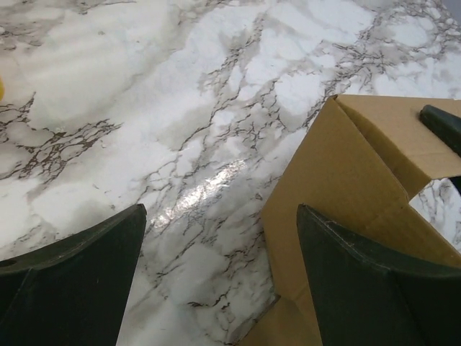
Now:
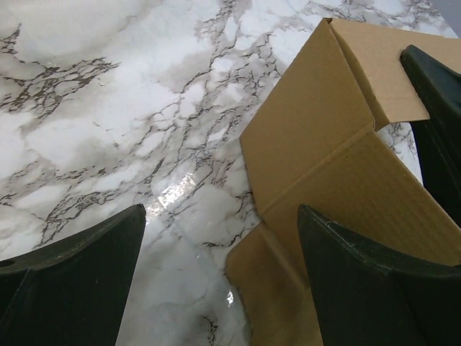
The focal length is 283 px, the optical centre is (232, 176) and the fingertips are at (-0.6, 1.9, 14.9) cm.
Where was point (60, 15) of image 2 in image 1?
[71, 80]
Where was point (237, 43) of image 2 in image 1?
[240, 93]
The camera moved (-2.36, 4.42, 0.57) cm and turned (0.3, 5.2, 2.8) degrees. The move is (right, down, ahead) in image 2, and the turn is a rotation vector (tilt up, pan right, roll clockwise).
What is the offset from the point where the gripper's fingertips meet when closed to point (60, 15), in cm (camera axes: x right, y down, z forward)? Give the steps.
In image 1: (71, 80)
Lens distortion: small
Without the rotation = (71, 80) rotated by (-0.3, -5.2, -2.8) degrees = (31, 85)
Shift in y = 85 - 15 = 70 px
Pixels from centre = 85 - 176 = -91 px
Depth = (focal length × move down - pixels from centre × move ahead) / shift = (283 × 4.42 - (-91) × 0.57) / 70 = (1250.86 - (-51.87)) / 70 = 1302.73 / 70 = 18.6 cm
Right of the camera ≈ -11.4 cm
Down from the camera ≈ -10.7 cm
From the fingertips = (right, down, depth) - fingertips = (-11.4, -10.7, 18.6) - (-0.6, 1.9, 14.9) = (-10.8, -12.6, 3.7) cm
Between the fingers? no
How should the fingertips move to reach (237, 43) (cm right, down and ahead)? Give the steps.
In image 1: (240, 93)
Lens distortion: small
Without the rotation = (240, 93) rotated by (-0.3, -5.2, -2.8) degrees = (210, 95)
Shift in y = 95 - 43 = 52 px
Pixels from centre = 95 - 176 = -81 px
Depth = (focal length × move down - pixels from centre × move ahead) / shift = (283 × 4.42 - (-81) × 0.57) / 52 = (1250.86 - (-46.17)) / 52 = 1297.03 / 52 = 24.9 cm
Right of the camera = (x - centre x) × depth / focal length = (237 - 232) × 24.9 / 283 = 0.4 cm
Down from the camera = (y - centre y) × depth / focal length = (43 - 176) × 24.9 / 283 = -11.7 cm
From the fingertips = (right, down, depth) - fingertips = (0.4, -11.7, 24.9) - (-0.6, 1.9, 14.9) = (1.0, -13.6, 10.0) cm
Between the fingers? no
